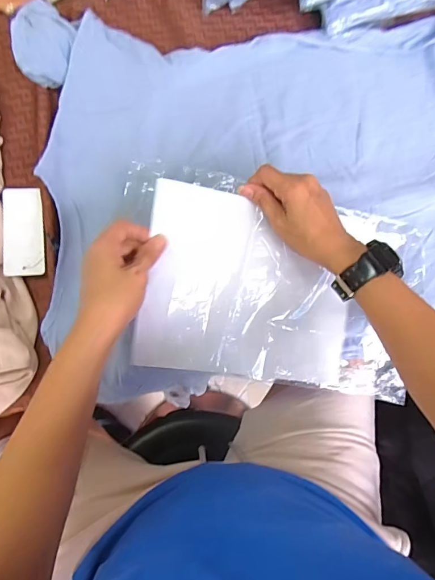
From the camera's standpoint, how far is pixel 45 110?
534mm

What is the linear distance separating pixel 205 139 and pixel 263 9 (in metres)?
0.236

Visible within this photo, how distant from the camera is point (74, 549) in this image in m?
0.421

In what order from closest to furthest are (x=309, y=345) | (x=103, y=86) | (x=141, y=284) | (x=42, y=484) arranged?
1. (x=42, y=484)
2. (x=141, y=284)
3. (x=309, y=345)
4. (x=103, y=86)

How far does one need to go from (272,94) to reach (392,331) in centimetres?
37.2

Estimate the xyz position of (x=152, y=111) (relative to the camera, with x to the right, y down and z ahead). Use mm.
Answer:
(-89, -243, 547)

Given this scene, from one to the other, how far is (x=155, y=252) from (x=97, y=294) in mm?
82

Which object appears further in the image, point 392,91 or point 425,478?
point 392,91

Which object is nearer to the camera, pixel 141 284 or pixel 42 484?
pixel 42 484

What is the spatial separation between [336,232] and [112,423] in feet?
2.781

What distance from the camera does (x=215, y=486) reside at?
431 millimetres

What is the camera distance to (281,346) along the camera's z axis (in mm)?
476

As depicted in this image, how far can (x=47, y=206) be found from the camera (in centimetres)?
49.7

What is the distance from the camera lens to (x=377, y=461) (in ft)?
1.800

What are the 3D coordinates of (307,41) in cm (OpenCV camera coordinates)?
(13.0, -35.9, 58.5)

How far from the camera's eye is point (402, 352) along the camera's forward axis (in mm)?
377

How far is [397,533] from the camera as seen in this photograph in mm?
472

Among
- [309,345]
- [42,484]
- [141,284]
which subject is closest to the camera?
[42,484]

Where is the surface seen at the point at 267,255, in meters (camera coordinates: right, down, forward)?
(0.058, -0.039, 0.464)

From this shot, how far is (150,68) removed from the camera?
1.791ft

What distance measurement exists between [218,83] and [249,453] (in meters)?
0.511

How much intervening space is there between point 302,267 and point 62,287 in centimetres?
28.8
